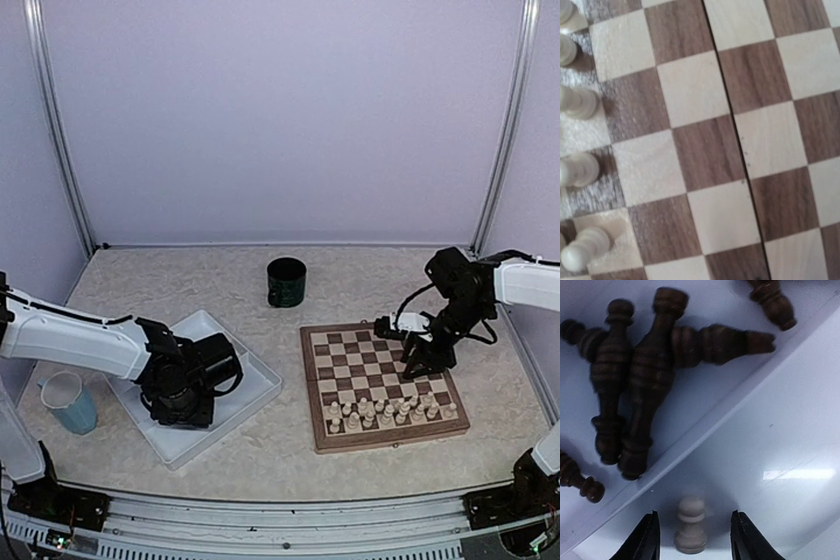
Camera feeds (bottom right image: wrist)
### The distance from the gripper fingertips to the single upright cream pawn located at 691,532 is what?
About 0.7 cm straight-line.

